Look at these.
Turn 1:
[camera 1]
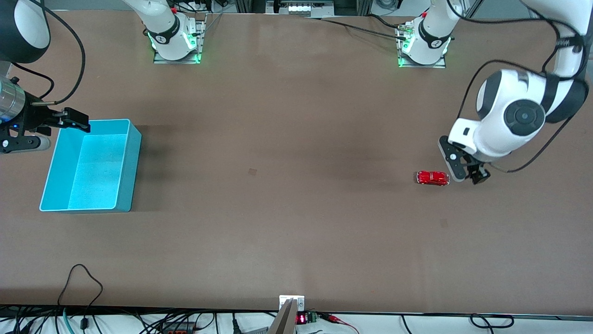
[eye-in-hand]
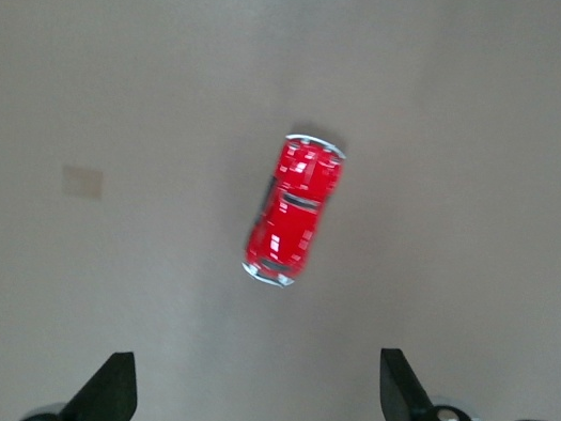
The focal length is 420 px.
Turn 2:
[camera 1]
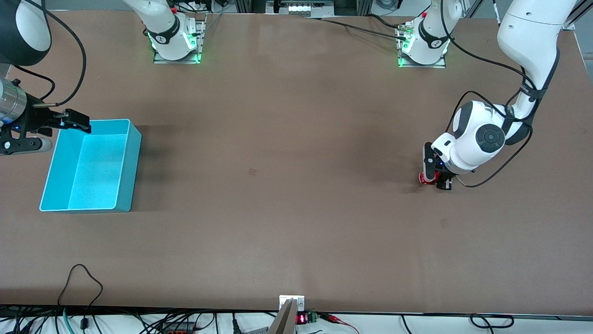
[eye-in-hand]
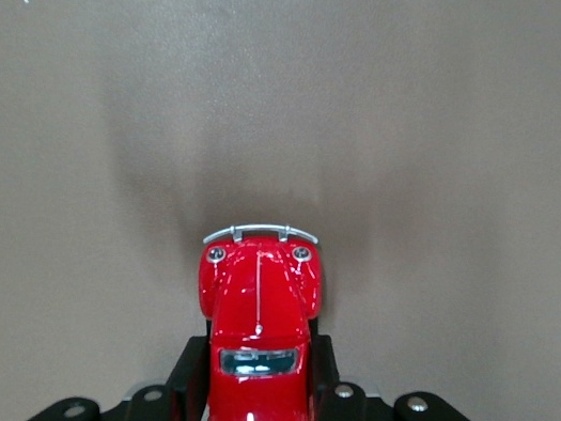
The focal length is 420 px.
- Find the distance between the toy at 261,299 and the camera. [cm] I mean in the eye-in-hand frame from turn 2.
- ~13.4 cm.
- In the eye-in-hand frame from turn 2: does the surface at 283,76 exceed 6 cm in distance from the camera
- Yes.
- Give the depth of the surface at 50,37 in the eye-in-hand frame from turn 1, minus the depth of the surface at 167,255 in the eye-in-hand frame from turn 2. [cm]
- 11.2 cm.
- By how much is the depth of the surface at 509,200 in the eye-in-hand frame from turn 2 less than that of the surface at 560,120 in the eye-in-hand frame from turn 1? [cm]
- 13.4 cm.
